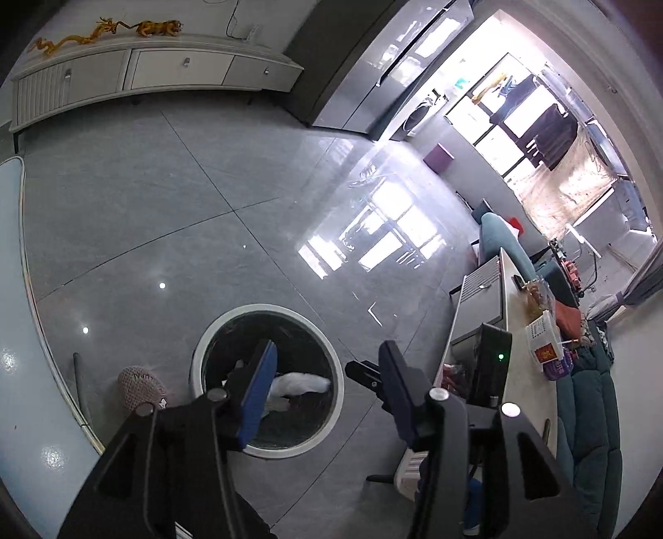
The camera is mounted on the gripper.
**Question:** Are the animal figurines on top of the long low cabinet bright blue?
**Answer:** No

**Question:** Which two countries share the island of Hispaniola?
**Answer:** Haiti and the Dominican Republic

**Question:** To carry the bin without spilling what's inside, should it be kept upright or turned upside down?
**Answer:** Upright

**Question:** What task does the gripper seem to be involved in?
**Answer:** It seems to be putting rubbish into a bin on the floor.

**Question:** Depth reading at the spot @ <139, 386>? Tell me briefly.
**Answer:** It's about 14.6 inches away.

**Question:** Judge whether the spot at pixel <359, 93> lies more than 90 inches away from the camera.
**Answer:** No.

